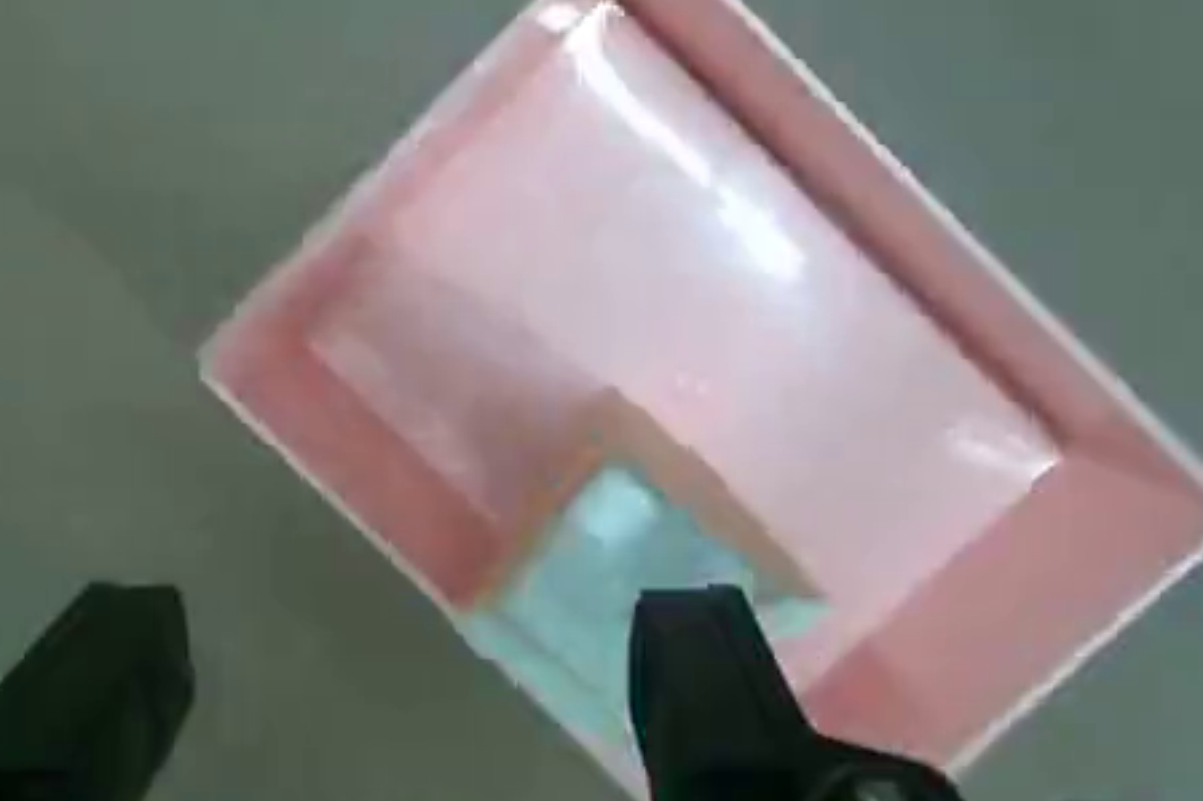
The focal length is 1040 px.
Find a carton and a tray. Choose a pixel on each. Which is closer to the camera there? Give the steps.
Carton: at (622, 558), depth ≈ 36.5 cm
Tray: at (689, 261), depth ≈ 48.0 cm
Compare the depths: 36.5 < 48.0
Closer to the camera: carton
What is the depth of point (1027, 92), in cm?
46.4
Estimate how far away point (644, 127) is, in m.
0.475
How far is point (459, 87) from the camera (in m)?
0.382
